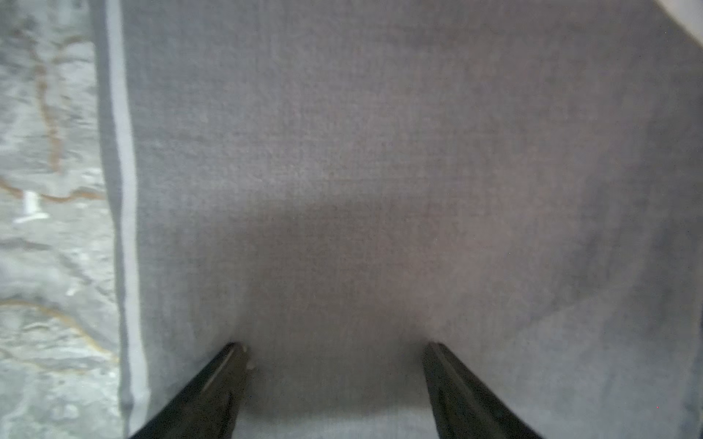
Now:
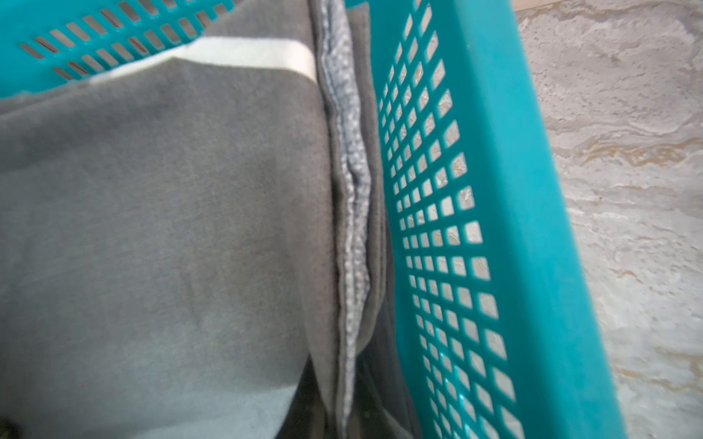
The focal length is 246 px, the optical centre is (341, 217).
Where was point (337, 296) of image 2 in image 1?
moved
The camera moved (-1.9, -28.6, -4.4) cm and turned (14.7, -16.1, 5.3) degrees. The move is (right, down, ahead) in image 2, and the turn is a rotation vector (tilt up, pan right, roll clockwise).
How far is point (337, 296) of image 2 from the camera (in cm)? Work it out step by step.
Match in image 1: it moved, so can't triangulate
Estimated depth ≈ 7.0 cm
